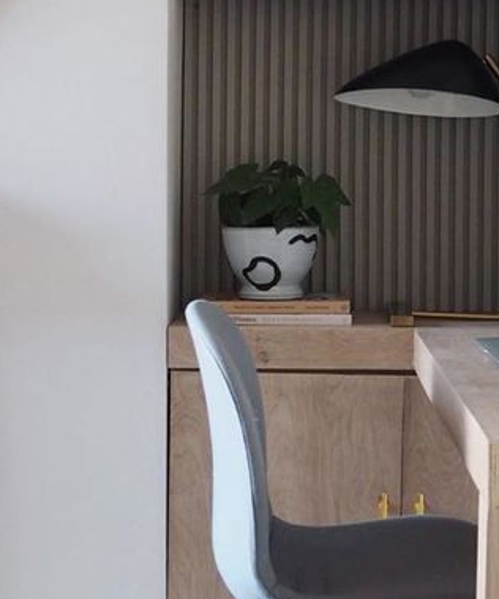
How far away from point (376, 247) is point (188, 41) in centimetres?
59

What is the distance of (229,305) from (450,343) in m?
0.49

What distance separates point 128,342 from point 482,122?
0.92 metres

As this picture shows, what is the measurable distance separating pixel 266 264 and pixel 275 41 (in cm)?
54

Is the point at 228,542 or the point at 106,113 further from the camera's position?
the point at 106,113

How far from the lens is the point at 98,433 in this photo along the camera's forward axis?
3104 mm

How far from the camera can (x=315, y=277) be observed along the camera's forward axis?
136 inches

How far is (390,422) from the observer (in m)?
3.05

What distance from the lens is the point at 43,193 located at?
10.1 ft

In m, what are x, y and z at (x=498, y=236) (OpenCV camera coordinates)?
(0.54, -0.14, 3.42)

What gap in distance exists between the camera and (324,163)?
3433 mm

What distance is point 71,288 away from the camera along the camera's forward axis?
3.10 m

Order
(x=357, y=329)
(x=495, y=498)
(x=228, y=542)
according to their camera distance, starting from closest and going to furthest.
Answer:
(x=495, y=498) → (x=228, y=542) → (x=357, y=329)

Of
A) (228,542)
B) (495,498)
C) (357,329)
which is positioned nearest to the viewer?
(495,498)

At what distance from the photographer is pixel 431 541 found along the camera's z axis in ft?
8.09

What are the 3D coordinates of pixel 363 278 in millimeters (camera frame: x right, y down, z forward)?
(247, -44, 3452)

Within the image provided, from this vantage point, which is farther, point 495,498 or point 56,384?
point 56,384

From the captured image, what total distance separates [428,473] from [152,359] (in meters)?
0.57

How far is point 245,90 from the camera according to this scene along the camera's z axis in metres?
3.42

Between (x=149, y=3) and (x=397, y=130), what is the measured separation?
651 millimetres

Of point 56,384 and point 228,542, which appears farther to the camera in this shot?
point 56,384

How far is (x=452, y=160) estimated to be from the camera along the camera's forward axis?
3412 mm

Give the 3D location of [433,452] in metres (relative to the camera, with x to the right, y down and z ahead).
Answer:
(0.35, 0.29, 3.03)
